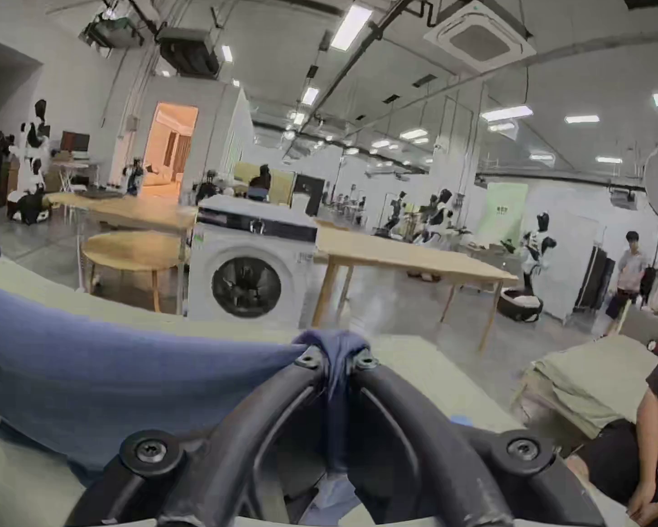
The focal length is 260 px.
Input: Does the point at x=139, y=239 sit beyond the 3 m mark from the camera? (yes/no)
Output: No
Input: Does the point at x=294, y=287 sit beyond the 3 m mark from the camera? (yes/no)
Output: No
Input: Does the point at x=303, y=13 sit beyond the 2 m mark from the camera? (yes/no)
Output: Yes
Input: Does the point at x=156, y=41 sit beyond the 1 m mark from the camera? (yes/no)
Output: Yes
